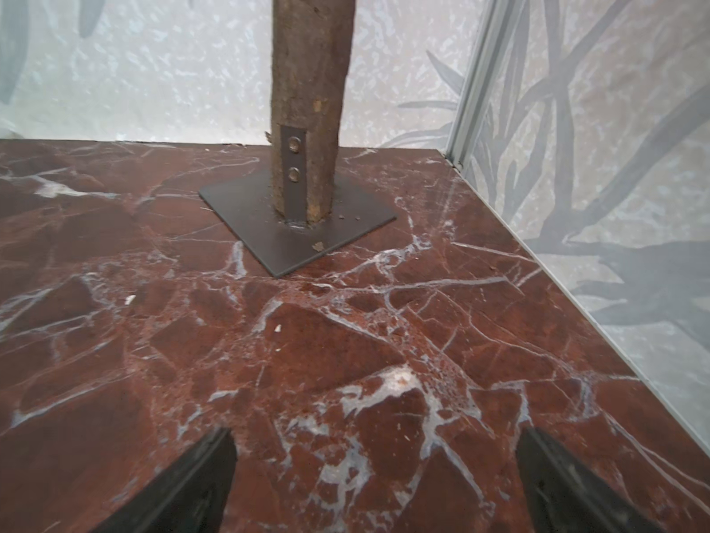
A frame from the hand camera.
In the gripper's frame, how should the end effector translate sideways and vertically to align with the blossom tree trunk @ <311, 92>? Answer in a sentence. It's 4.9 cm to the left and 9.7 cm up.
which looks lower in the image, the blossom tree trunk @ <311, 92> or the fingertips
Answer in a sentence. In the image, the fingertips appear lower than the blossom tree trunk @ <311, 92>.
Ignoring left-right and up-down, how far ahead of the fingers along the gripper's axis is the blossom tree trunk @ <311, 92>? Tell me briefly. Approximately 18.6 cm.
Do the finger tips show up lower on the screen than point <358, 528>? No.
